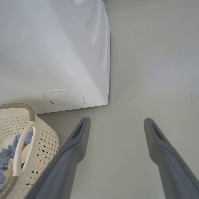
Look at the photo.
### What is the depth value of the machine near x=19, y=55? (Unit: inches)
9.7in

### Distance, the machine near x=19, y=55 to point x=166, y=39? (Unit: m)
0.462m

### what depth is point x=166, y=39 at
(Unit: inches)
18.4in

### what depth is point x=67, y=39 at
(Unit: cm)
21.4cm

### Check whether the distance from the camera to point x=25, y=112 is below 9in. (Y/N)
N

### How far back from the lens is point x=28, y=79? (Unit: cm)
30.4cm

